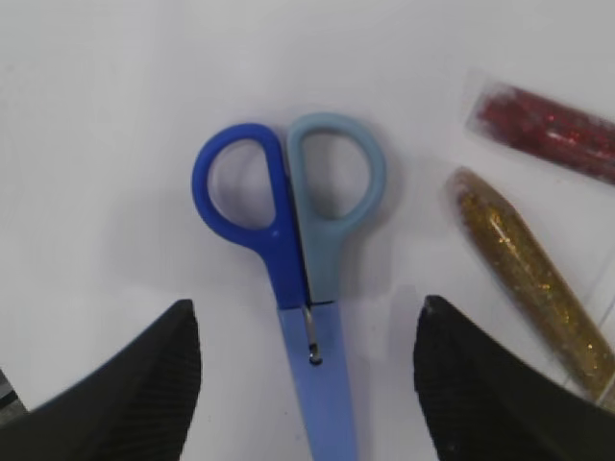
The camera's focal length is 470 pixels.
From the look of it, the spot at pixel x=292, y=24 is 0.124 metres from the camera.
The gold glitter glue at x=528, y=279 lies at roughly 0.128 metres from the camera.
The blue scissors at x=293, y=250 and the gold glitter glue at x=528, y=279 are 0.065 metres apart.
The real-world distance between the spot at pixel x=292, y=24 and the spot at pixel x=437, y=414 is approximately 0.101 metres.
Out of the spot at pixel x=222, y=327 and the spot at pixel x=363, y=88, closest to the camera is the spot at pixel x=363, y=88.
The distance between the camera and the blue scissors at x=293, y=250 comes out to 0.135 metres.
